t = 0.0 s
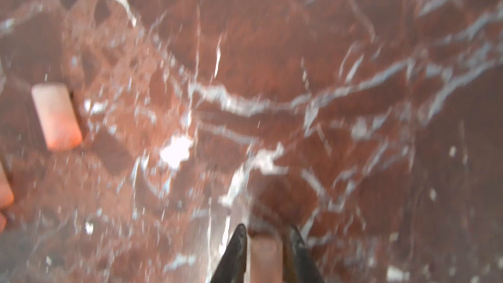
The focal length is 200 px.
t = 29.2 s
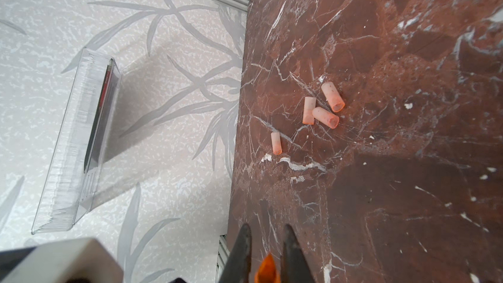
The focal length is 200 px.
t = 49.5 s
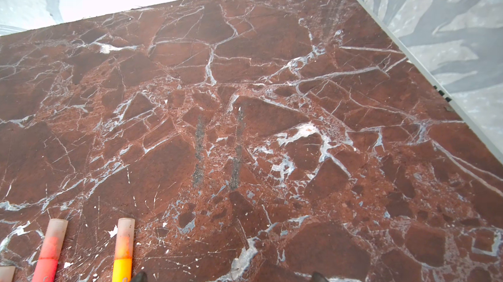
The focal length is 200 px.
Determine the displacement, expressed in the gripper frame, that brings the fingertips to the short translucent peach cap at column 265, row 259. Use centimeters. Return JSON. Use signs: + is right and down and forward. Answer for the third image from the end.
{"right_cm": 0.2, "down_cm": 1.4, "forward_cm": -0.3}

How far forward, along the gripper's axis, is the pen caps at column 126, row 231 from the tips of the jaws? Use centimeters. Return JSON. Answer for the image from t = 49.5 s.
{"answer_cm": 8.5}

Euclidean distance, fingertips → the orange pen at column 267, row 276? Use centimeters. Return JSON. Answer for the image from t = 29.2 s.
{"answer_cm": 3.1}

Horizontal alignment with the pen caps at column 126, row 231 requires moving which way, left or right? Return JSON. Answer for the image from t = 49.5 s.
{"answer": "left"}

